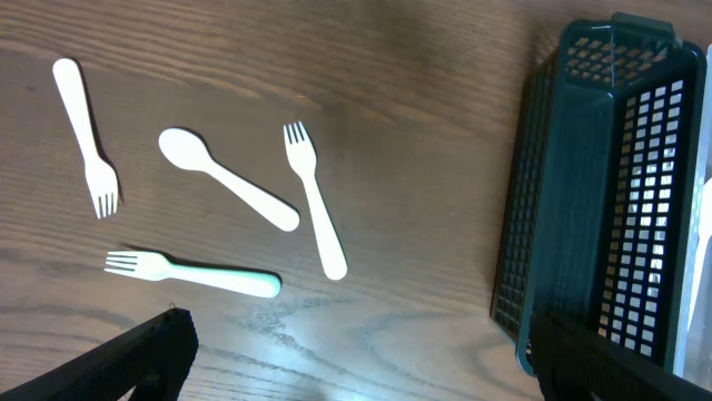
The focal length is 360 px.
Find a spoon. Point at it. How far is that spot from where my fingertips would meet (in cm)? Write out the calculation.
Where the fingertips would meet: at (355, 328), depth ≈ 9.5 cm
Spoon: at (184, 148), depth ≈ 35.1 cm
Forward = object depth - fingertip depth = 35.1 - 9.5 = 25.6 cm
Right of the fingertips ≈ -17.0 cm
Down from the fingertips ≈ -8.5 cm
Straight-line distance = √(forward² + right² + down²) = √(25.6² + (-17.0)² + (-8.5)²) = 31.9 cm
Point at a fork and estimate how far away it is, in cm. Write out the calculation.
Location: (102, 182)
Opposite edges: (64, 58), (112, 213)
Size in pixels = √((112 - 64)² + (213 - 58)²) = 162 px
Actual size ≈ 15.7 cm
Distance = focal length · actual size / size in pixels = 360 · 15.7 / 162 = 34.9 cm
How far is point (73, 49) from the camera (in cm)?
35.1
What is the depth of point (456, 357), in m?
0.361
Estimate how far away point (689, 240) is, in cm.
29.0
